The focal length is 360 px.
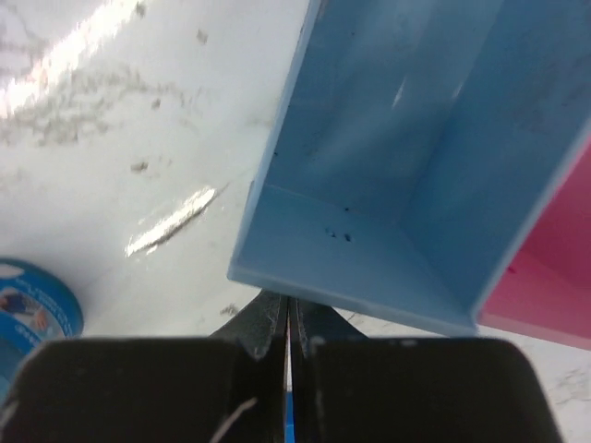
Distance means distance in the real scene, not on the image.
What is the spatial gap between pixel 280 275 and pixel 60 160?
114mm

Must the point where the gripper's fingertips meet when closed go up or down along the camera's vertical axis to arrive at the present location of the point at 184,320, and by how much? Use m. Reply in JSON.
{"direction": "down", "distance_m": 0.031}

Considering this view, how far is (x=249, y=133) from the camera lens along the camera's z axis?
0.15 meters

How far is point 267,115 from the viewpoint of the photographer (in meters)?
0.15

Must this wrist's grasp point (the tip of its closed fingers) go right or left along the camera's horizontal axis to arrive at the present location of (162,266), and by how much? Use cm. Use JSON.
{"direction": "left", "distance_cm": 6.2}

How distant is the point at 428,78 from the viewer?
0.15 m

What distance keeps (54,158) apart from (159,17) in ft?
0.24

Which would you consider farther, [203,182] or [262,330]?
[203,182]

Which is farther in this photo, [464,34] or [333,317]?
[464,34]

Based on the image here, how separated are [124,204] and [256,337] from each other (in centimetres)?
11.2

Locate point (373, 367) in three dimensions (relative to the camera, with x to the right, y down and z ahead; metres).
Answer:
(0.007, 0.013, 0.032)

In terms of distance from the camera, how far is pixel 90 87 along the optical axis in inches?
5.48

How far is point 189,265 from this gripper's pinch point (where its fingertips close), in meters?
0.06

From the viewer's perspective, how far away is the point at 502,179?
118 millimetres

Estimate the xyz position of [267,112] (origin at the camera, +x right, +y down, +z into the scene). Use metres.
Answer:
(-0.011, -0.046, 0.150)

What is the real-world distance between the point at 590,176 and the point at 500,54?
0.266ft

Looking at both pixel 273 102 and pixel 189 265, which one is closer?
pixel 273 102

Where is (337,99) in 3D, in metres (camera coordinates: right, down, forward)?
(0.018, -0.051, 0.149)

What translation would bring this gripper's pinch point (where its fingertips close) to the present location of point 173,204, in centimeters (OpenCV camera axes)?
(-5.2, -2.9, 1.3)

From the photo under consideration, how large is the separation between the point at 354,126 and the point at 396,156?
24 mm

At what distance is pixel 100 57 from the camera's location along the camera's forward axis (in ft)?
0.44

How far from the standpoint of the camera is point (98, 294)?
177 millimetres

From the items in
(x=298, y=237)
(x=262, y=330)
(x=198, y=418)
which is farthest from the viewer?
(x=298, y=237)

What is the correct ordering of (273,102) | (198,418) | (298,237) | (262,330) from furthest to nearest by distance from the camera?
(273,102), (298,237), (262,330), (198,418)

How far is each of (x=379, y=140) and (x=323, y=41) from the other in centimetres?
4.6

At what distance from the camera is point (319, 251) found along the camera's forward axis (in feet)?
0.39

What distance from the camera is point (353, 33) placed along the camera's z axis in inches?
5.47
